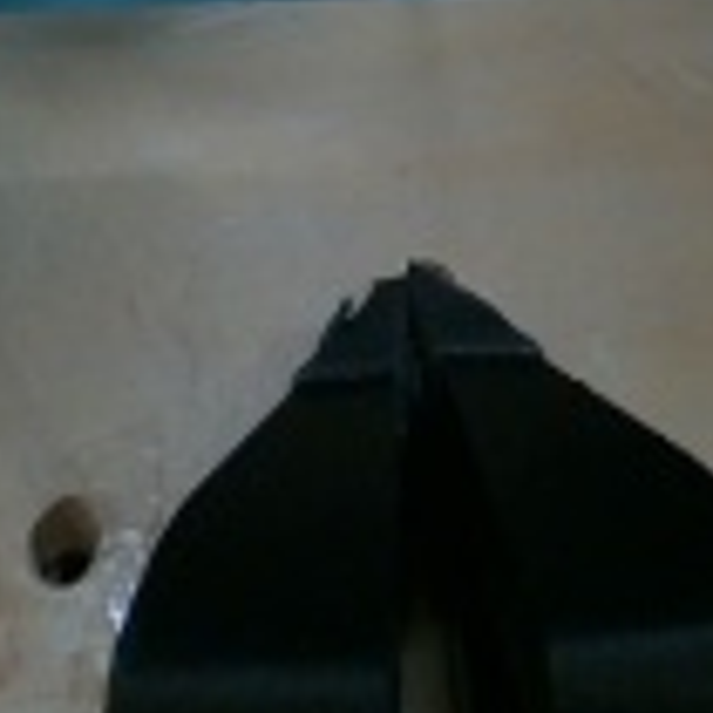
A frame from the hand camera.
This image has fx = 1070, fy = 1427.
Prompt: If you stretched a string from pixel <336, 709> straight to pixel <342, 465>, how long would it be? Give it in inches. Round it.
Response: Estimated: 1 in.

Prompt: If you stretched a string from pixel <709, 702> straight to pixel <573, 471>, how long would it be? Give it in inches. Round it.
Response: Estimated: 1 in.

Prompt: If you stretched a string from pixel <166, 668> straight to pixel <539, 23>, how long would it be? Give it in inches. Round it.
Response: Estimated: 5 in.

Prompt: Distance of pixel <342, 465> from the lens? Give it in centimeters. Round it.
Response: 10 cm from the camera.

